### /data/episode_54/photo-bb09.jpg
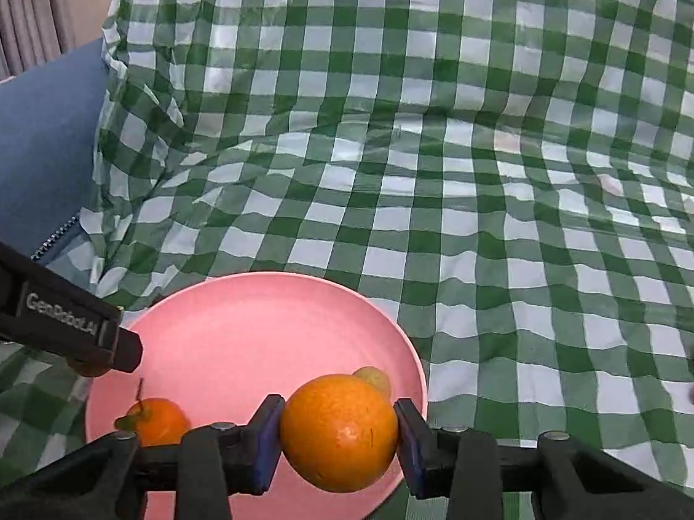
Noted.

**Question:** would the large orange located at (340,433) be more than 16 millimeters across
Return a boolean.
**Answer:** true

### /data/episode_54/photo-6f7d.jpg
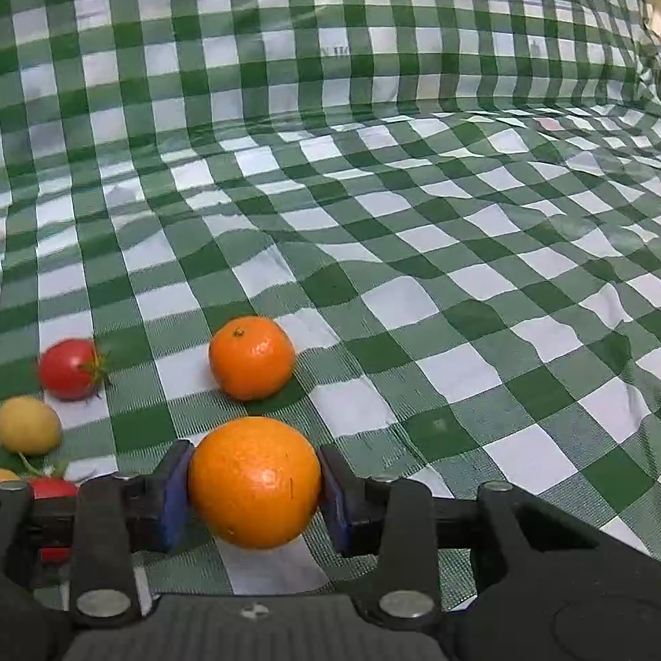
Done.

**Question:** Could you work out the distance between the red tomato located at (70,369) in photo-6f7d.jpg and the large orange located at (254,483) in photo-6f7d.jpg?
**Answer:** I'd say 148 millimeters.

